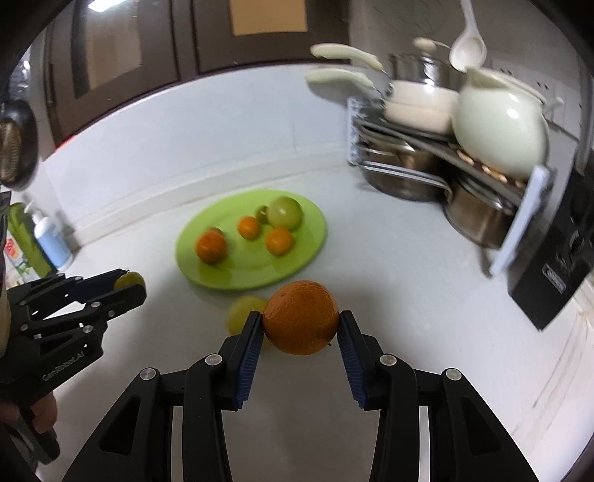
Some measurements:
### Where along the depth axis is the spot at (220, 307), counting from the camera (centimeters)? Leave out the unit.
24.8

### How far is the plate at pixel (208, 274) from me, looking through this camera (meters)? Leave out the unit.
0.270

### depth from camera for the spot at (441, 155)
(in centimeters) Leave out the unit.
25.6

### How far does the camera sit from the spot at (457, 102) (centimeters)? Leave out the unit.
20.2

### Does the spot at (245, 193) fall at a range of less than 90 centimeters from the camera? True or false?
True

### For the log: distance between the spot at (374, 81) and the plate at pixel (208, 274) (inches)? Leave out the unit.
17.5

